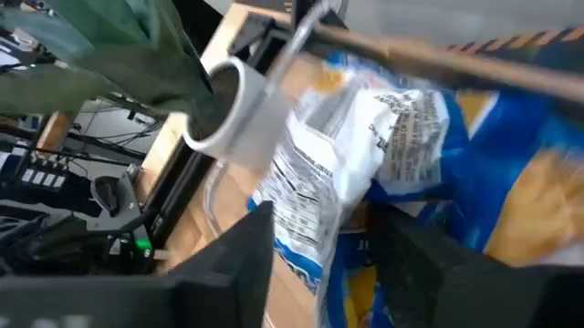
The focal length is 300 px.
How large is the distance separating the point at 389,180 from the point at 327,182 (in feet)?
0.063

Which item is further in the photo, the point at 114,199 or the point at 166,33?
the point at 114,199

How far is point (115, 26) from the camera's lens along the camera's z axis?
0.196m

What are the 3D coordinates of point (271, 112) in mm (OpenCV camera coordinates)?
(-21, -51, 287)

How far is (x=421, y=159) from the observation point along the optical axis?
0.090 m

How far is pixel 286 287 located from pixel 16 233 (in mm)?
309

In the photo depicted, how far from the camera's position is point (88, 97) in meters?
0.199

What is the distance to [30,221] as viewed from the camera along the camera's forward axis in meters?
0.344

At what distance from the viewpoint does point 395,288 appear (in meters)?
0.082

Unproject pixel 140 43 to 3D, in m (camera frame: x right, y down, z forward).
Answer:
(-0.109, -0.087, 0.209)

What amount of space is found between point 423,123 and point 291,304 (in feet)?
0.670

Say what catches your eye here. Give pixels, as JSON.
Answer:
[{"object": "upturned blue-white packet", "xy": [314, 182]}]

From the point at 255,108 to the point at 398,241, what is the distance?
0.217 metres

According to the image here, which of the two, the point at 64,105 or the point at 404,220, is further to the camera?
the point at 64,105

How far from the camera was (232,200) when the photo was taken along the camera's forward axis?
33.2cm

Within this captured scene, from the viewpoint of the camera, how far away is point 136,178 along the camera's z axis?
49.3 cm

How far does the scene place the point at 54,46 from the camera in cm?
18.7
